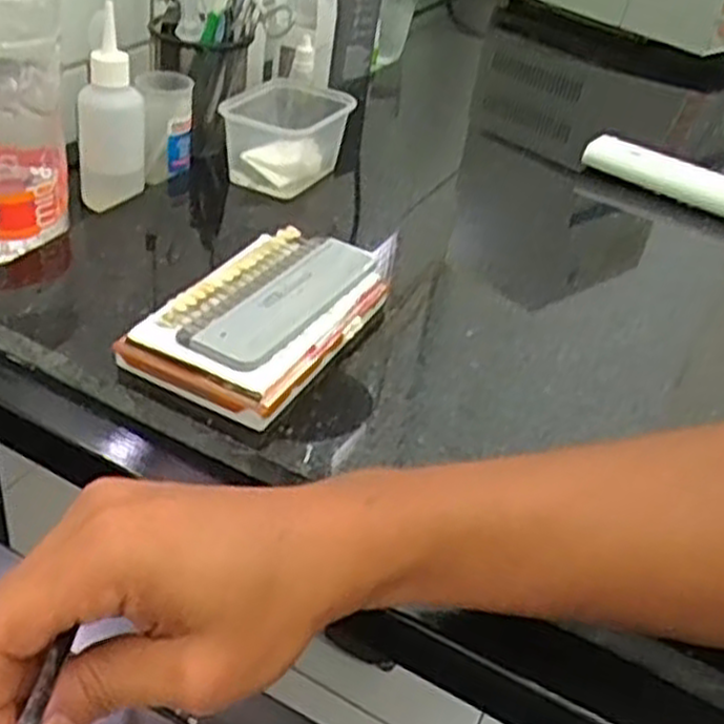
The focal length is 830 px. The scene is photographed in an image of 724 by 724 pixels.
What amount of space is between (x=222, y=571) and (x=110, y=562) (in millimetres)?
35

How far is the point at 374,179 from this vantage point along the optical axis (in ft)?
5.112

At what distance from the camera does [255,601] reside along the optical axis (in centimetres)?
27.0

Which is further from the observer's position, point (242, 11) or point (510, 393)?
point (242, 11)

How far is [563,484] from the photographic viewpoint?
328 millimetres

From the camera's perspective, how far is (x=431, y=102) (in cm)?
140.3

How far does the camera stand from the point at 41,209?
535mm

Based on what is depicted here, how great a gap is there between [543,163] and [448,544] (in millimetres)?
1199

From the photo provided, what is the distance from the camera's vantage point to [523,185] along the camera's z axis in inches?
58.06

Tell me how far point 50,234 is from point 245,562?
370mm

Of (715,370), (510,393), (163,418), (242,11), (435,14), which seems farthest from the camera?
(435,14)

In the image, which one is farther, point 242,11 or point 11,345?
point 242,11

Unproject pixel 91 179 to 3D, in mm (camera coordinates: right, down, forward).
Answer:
(-200, -136, 604)

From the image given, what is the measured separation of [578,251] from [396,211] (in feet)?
1.127

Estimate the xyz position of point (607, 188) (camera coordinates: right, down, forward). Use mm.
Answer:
(220, -156, 767)

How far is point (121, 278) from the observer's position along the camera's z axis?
0.678m

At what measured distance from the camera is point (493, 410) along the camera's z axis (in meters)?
0.465

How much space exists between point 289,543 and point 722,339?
15.32 inches

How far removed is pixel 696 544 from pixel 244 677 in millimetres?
173

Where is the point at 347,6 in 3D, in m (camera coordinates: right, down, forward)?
(-0.016, -0.365, 0.855)

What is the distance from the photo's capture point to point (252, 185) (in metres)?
0.648

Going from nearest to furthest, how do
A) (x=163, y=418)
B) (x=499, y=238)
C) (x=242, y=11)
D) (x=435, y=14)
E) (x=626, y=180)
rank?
(x=163, y=418), (x=242, y=11), (x=626, y=180), (x=435, y=14), (x=499, y=238)

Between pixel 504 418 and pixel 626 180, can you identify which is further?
pixel 626 180
